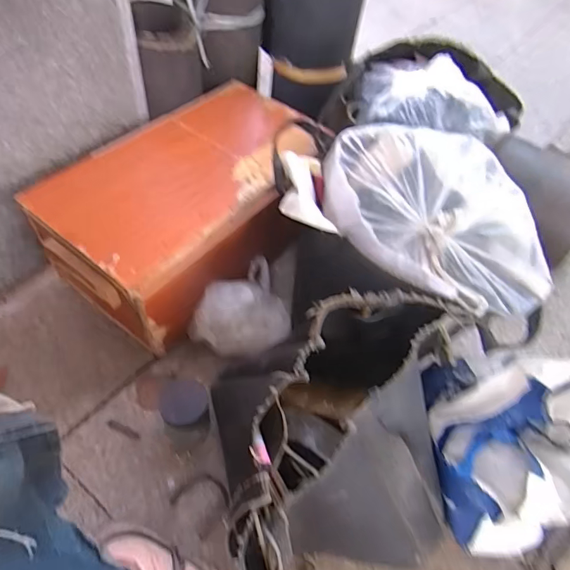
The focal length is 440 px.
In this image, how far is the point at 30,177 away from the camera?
2.157ft

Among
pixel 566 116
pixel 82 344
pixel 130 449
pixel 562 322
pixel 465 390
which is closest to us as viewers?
pixel 465 390

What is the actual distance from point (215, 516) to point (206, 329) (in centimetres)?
25.1

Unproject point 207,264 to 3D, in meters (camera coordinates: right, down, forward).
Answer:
(-0.116, -0.031, 0.655)

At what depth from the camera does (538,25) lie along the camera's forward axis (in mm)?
1594

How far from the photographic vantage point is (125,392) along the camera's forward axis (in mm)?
656

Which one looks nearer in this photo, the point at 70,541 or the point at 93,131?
the point at 70,541

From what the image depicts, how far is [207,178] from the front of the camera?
0.677 m

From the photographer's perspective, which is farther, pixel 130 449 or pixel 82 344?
pixel 82 344

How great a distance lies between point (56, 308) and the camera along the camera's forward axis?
28.40 inches

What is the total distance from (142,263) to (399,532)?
44.6cm

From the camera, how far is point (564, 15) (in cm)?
167.3

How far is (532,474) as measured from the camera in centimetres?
48.1

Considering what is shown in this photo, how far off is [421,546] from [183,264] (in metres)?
0.456

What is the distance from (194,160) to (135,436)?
1.395 feet

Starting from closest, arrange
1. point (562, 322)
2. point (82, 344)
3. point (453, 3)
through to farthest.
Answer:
1. point (82, 344)
2. point (562, 322)
3. point (453, 3)

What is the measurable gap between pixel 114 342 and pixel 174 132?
36.0 cm

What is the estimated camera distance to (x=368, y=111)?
685 millimetres

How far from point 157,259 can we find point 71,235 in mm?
118

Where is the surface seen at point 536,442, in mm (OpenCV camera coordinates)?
(306, 192, 536)

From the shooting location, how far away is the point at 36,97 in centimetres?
60.8

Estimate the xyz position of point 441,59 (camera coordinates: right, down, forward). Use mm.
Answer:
(253, -365, 712)

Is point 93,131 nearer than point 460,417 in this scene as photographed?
No
